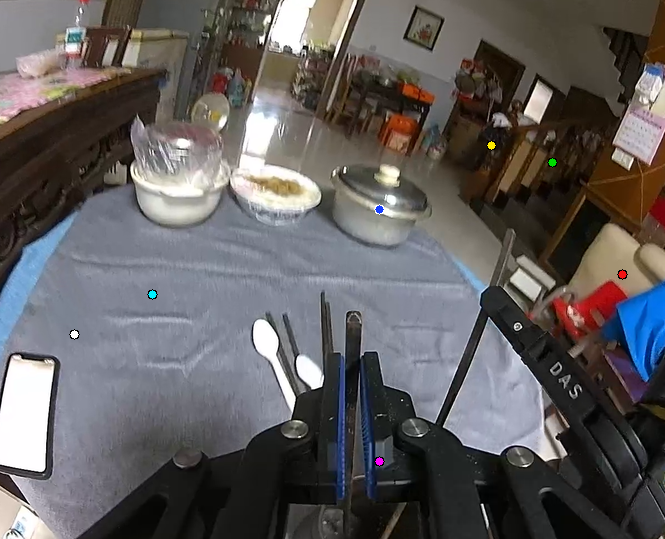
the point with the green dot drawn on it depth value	295.6 cm
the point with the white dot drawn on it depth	31.5 cm
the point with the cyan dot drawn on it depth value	40.9 cm
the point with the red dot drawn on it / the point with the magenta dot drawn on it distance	199.6 cm
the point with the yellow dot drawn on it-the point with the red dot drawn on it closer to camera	the point with the red dot drawn on it
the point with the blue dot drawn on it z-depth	61.1 cm
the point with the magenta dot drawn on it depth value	7.2 cm
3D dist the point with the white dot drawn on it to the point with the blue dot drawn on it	52.6 cm
